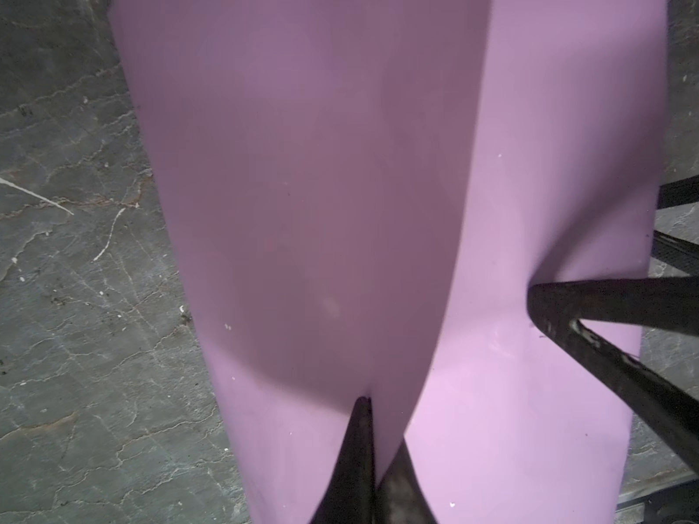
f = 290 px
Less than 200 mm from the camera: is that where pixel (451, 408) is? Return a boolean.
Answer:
true
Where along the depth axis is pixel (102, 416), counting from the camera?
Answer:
196 mm
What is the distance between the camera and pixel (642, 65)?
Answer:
72 mm
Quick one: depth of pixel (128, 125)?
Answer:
150 mm
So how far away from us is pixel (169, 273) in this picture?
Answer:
172 mm
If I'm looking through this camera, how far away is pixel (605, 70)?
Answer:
72 mm
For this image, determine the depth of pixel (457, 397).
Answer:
105 mm
